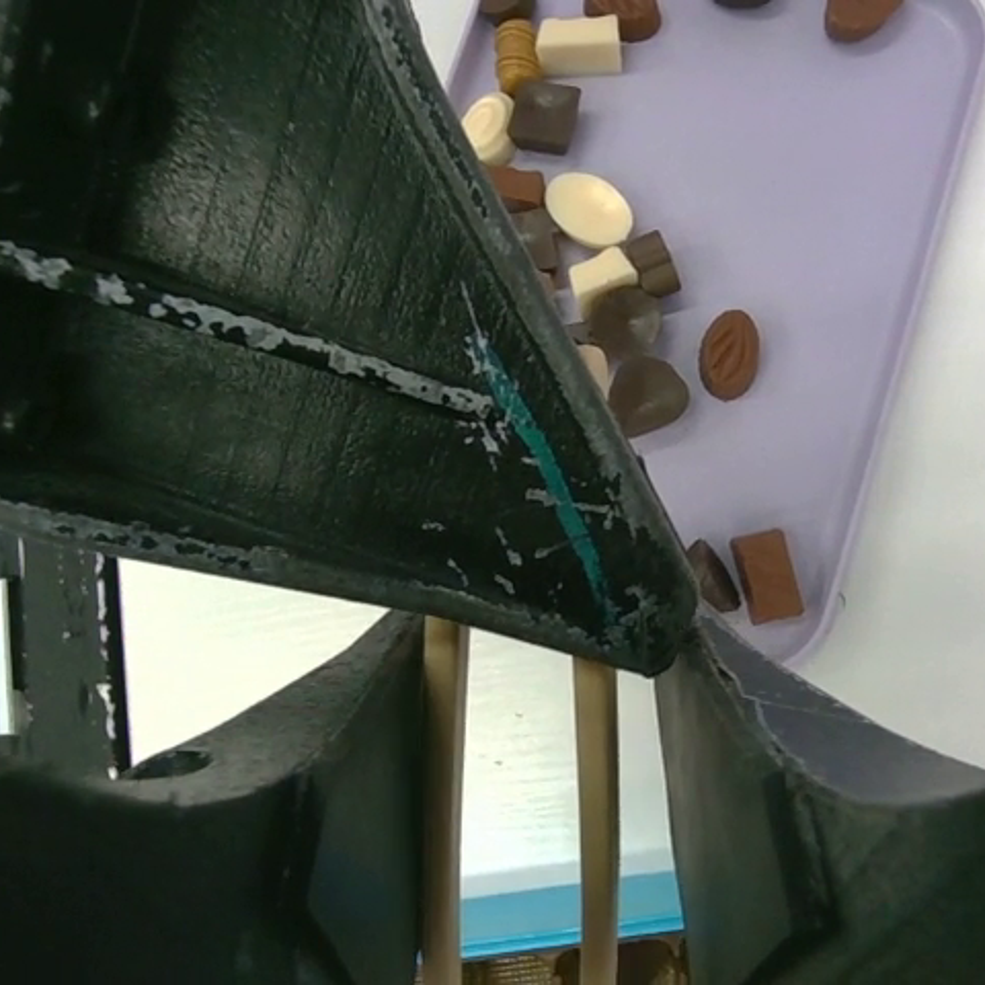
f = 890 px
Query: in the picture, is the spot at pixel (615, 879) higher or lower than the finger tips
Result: lower
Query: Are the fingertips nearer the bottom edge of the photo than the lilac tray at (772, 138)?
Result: yes
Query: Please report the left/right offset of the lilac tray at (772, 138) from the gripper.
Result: 0.092 m to the right
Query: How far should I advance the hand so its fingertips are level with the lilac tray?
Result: 0.277 m
